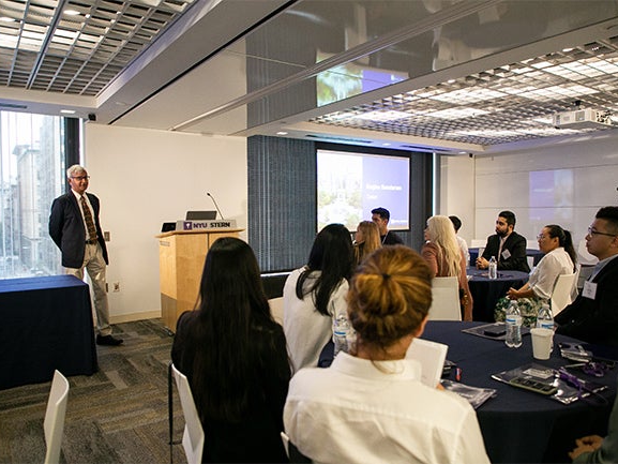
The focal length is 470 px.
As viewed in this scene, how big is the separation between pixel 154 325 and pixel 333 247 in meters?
4.28

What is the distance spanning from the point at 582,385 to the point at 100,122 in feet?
19.6

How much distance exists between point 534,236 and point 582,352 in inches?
287

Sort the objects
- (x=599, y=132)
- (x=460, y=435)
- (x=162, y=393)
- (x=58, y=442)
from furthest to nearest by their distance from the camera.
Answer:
(x=599, y=132) > (x=162, y=393) > (x=58, y=442) > (x=460, y=435)

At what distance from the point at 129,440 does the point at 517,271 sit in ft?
14.2

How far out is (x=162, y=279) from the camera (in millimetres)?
5704

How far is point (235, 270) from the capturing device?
170 cm

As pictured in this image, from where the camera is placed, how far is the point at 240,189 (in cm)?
725

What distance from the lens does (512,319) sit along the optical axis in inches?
91.0

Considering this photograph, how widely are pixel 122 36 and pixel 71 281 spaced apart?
6.72 feet

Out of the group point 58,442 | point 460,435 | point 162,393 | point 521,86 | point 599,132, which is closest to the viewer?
point 460,435

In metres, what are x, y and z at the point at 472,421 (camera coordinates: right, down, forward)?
(0.37, 0.43, 1.07)

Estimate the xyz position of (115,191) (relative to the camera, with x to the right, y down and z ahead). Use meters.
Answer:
(-2.53, -0.53, 6.21)

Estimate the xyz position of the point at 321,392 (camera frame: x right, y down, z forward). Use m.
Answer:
(0.03, 0.39, 1.15)

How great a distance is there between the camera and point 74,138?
6058mm

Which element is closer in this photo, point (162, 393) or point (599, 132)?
point (162, 393)

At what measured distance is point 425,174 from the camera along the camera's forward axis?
9.75m

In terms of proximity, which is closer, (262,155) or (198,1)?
(198,1)

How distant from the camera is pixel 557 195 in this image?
27.8 feet

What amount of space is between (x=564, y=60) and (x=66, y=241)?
197 inches

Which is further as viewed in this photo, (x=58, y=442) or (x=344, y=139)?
(x=344, y=139)

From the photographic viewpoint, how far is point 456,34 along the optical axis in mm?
3133

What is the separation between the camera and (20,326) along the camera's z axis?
145 inches
